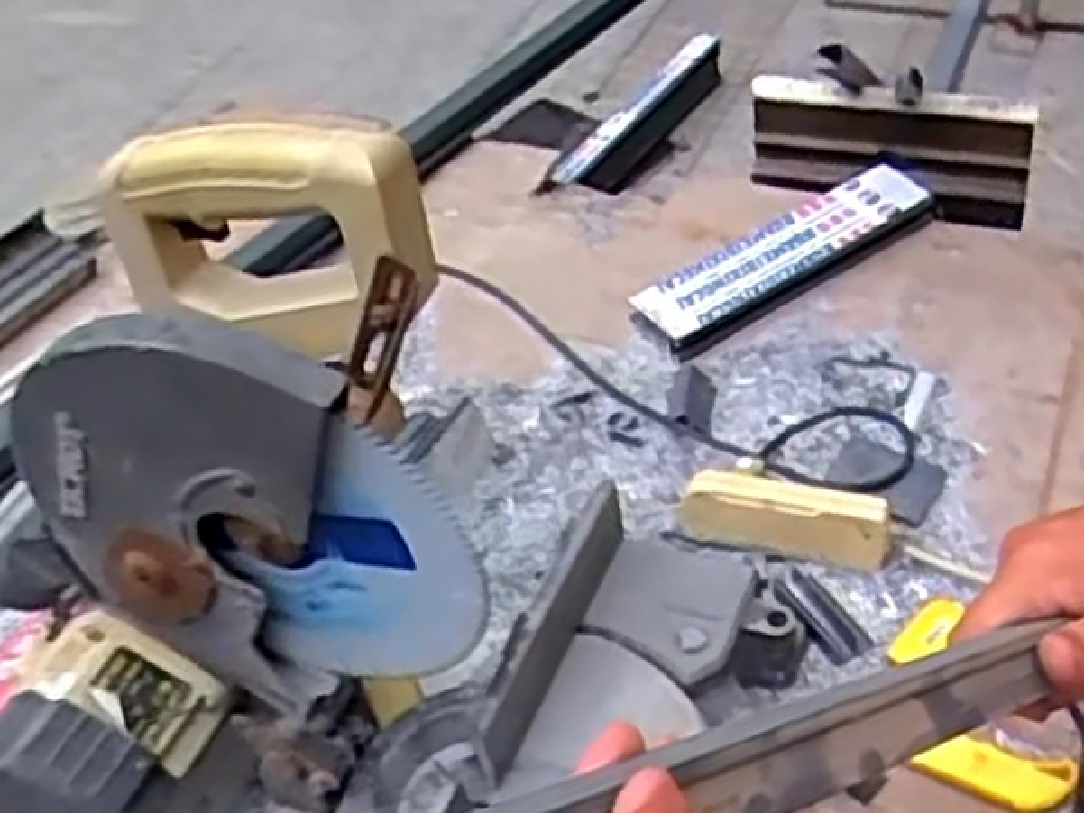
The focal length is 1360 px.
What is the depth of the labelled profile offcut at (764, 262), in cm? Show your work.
Endpoints: (648, 331), (916, 182)
Actual size ≈ 30.5 cm
Apparent size = √((916 - 648)² + (331 - 182)²) = 307 px
Distance from the camera = focal length × actual size / apparent size = 1360 × 30.5 / 307 = 135.1 cm
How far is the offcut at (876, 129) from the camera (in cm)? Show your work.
Endpoints: (753, 132), (1030, 166)
Actual size ≈ 30.5 cm
Apparent size = √((1030 - 753)² + (166 - 132)²) = 279 px
Distance from the camera = focal length × actual size / apparent size = 1360 × 30.5 / 279 = 148.7 cm
